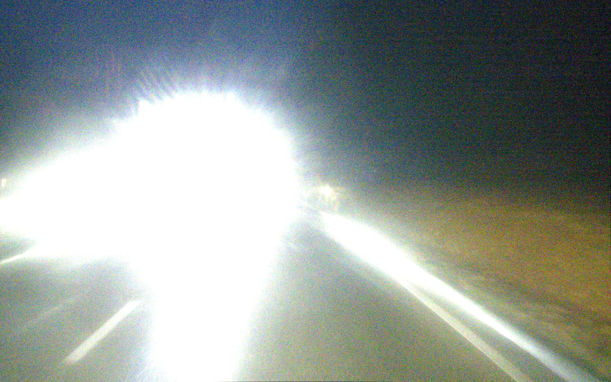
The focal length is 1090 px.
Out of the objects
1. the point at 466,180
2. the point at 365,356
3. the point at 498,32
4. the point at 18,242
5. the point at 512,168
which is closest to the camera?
the point at 365,356

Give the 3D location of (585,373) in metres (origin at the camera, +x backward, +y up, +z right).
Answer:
(-7.90, -1.34, 2.04)

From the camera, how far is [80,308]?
12.1 metres

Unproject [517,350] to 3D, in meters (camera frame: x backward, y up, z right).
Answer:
(-9.69, -1.44, 1.90)

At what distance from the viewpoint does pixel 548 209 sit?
1814 centimetres

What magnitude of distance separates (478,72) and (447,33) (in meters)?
1.76

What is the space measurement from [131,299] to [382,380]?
536cm

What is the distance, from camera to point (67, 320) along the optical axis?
11038 millimetres

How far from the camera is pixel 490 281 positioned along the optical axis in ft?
47.7

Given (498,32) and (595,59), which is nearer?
(595,59)

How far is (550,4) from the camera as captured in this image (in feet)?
87.4

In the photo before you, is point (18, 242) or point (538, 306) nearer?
point (538, 306)

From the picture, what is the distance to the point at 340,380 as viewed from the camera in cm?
809

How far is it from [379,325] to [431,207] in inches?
744

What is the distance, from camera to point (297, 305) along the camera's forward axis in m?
12.7

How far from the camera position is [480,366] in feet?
28.6

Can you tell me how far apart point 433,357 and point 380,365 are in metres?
0.66

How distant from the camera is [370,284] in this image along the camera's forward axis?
49.9 ft

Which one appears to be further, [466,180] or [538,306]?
[466,180]

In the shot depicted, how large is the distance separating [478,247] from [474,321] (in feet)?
25.3

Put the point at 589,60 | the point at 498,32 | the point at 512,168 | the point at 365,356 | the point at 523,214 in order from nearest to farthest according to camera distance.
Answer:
1. the point at 365,356
2. the point at 523,214
3. the point at 589,60
4. the point at 512,168
5. the point at 498,32

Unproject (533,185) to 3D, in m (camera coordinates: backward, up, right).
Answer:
(-22.31, 0.04, 4.71)

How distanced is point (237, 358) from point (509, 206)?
12536 mm
